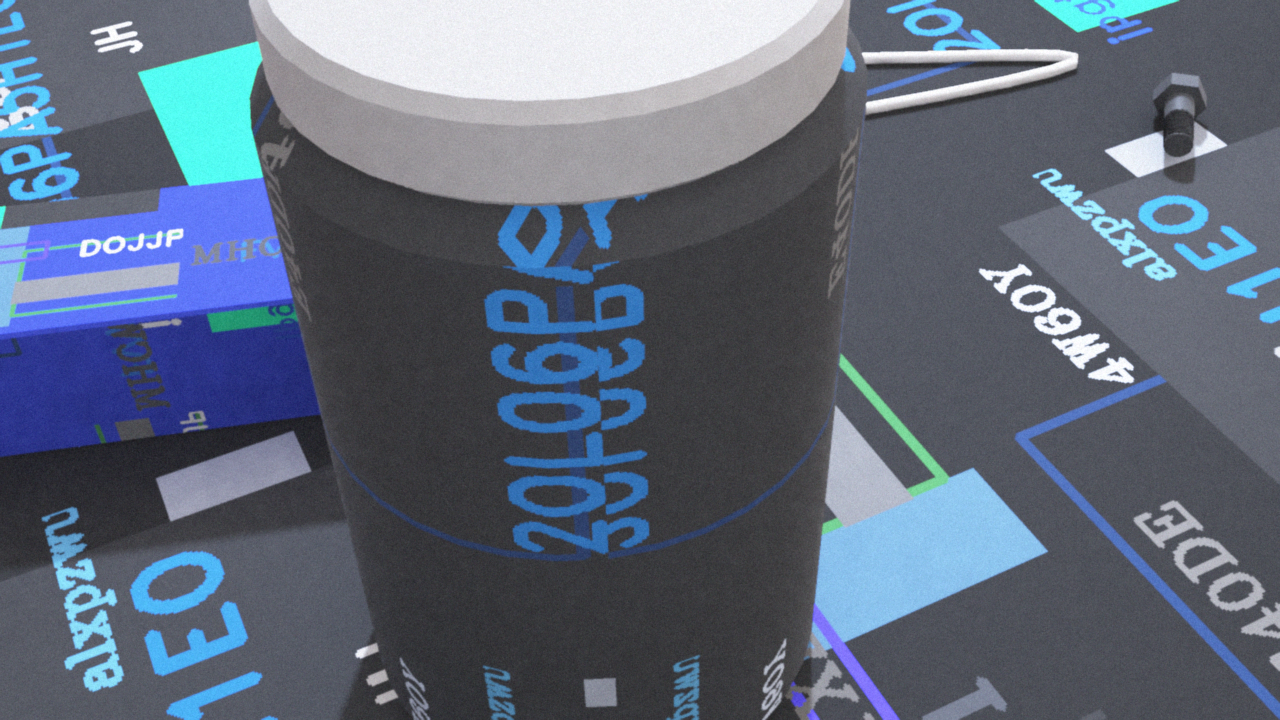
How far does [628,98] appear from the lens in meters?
0.165

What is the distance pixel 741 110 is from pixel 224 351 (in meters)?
0.179

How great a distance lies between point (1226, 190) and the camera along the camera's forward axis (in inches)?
15.30

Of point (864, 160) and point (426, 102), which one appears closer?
point (426, 102)

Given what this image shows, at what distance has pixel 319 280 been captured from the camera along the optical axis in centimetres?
19.4

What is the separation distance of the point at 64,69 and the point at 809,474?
0.311 m

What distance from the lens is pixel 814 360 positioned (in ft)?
0.695

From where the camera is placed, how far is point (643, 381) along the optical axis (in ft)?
0.623

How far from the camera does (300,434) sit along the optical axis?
0.330 metres

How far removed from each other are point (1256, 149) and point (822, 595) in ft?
0.657

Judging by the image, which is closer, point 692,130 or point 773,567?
point 692,130

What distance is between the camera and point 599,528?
0.208m

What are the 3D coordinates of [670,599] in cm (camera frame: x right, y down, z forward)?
(0.5, 3.7, 22.4)

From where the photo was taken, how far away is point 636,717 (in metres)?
0.243

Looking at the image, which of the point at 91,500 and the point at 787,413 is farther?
the point at 91,500

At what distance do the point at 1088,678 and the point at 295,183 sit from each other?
0.592 ft

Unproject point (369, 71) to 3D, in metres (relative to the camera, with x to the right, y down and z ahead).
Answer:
(-0.031, -0.033, 0.170)

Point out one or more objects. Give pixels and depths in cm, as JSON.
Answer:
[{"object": "bolt", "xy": [1179, 111], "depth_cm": 39.9}]
